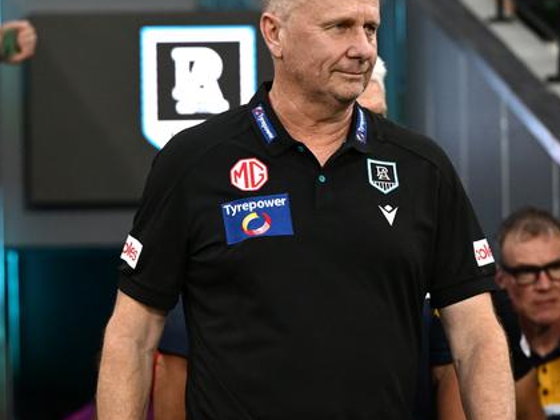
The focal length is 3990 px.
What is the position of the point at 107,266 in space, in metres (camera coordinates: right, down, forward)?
(-1.43, 0.46, 33.05)

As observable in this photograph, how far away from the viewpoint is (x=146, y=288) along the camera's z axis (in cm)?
886

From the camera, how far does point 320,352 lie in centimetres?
860

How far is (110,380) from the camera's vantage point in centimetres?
878

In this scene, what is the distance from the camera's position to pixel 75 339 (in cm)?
3354

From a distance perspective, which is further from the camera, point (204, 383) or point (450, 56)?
point (450, 56)

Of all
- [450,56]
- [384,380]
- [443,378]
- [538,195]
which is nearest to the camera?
[384,380]

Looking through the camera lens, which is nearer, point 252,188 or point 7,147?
point 252,188

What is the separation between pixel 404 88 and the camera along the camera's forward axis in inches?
998

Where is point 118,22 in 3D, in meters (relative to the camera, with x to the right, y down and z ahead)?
(-1.03, -1.20, 25.47)

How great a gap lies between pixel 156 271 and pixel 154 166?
0.23m

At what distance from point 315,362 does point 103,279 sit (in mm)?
24696

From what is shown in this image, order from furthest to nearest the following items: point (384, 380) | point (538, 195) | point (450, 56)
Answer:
point (450, 56) → point (538, 195) → point (384, 380)

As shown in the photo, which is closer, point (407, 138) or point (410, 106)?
point (407, 138)

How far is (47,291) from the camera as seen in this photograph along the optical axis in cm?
3317

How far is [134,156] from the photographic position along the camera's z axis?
84.0ft

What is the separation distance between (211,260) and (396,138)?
0.57 m

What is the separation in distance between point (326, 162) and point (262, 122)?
7.4 inches

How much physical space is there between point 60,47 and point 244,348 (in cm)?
1684

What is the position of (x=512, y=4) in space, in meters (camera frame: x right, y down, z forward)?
(1.28, -1.13, 21.89)

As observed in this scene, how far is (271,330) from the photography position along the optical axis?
860cm

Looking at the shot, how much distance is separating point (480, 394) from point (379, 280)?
1.22 ft

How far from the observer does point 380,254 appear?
28.4 ft
